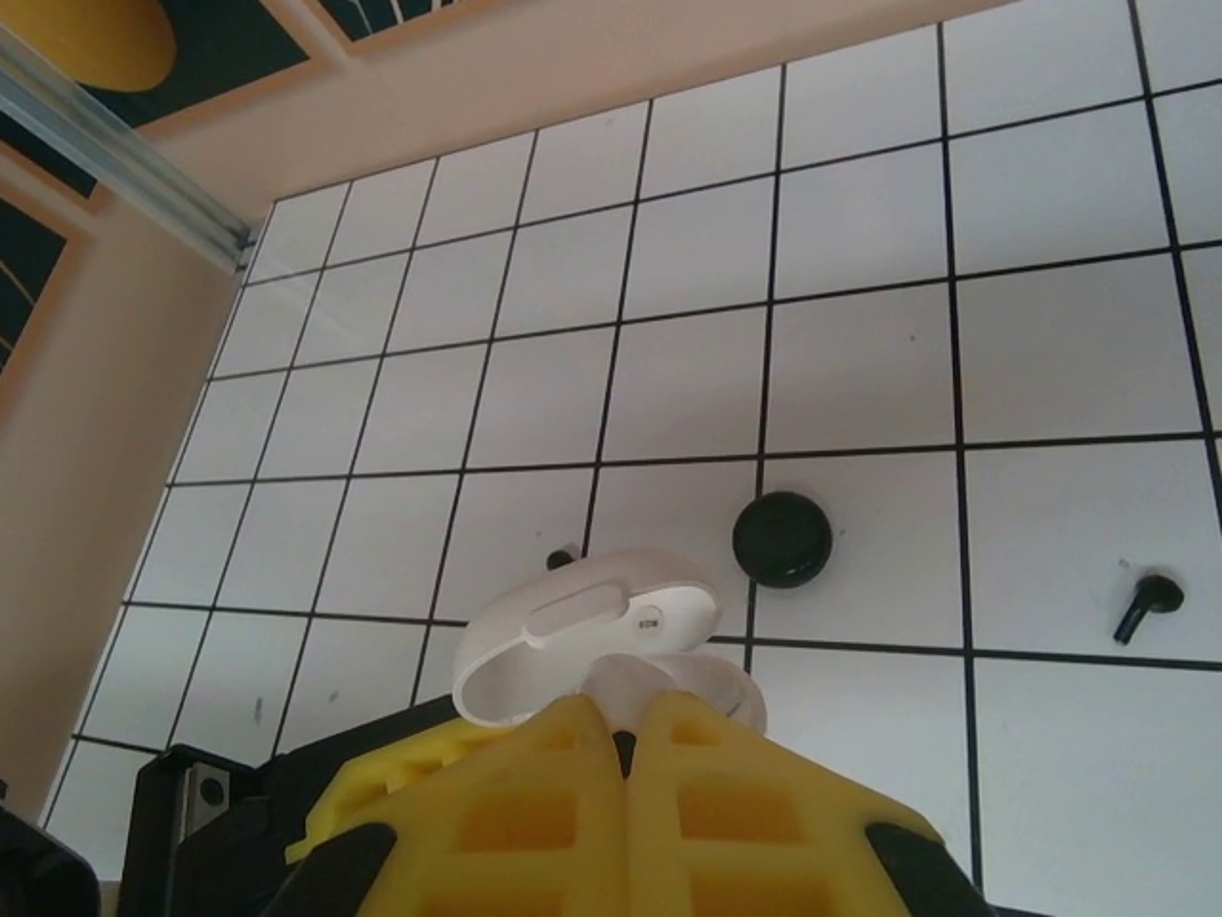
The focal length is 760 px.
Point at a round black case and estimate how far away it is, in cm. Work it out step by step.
Pixel: (781, 539)
Endpoints: (737, 562), (826, 518)
Span in pixels = √((826 - 737)² + (562 - 518)²) = 99 px
Physical span ≈ 4.8 cm
Depth = focal length · physical span / span in pixels = 760 · 4.8 / 99 = 36.8 cm
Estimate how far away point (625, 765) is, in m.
0.073
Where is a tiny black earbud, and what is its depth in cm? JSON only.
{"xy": [1144, 604], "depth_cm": 30.6}
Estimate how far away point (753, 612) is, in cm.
38.1
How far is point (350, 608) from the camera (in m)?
0.493
